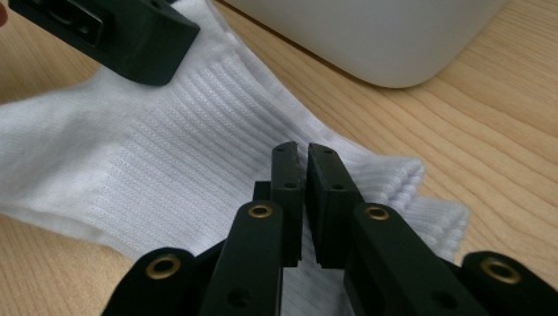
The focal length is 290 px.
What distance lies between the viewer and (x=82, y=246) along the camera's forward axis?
11.5cm

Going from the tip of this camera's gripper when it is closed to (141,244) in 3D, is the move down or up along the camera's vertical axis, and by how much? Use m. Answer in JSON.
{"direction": "down", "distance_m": 0.024}

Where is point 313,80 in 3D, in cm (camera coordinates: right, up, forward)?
(1.9, 4.1, 15.3)

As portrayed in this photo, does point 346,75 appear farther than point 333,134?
Yes

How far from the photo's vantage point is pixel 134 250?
0.098 meters

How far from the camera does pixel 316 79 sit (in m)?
0.154

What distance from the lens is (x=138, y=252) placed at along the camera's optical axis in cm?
9.8

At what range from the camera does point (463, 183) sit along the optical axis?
12.1cm

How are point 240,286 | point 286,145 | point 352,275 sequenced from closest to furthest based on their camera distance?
point 240,286, point 352,275, point 286,145

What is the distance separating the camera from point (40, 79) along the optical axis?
0.164 m

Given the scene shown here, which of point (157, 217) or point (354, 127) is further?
point (354, 127)

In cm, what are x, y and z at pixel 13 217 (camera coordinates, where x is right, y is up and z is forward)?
(-11.3, -2.6, 12.2)

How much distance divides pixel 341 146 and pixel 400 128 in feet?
0.121

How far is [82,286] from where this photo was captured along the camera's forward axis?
110mm

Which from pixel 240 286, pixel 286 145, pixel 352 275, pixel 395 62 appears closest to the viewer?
pixel 240 286

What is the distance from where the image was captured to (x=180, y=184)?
114 millimetres

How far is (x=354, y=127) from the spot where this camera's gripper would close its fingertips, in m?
0.043

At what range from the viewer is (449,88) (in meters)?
0.146

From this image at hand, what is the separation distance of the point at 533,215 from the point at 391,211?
0.086 metres

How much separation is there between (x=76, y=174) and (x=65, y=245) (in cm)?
3.0

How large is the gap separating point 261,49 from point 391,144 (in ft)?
0.300

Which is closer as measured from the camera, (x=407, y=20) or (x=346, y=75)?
(x=407, y=20)

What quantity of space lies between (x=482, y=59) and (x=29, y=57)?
0.865ft

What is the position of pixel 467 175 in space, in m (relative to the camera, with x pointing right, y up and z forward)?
(0.082, -0.008, 0.123)

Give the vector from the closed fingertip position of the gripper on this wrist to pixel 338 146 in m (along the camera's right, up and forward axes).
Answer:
(0.017, 0.011, 0.008)

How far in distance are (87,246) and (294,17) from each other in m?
0.141

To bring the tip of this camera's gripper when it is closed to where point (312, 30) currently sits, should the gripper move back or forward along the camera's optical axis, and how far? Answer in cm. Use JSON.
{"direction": "forward", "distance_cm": 3.1}
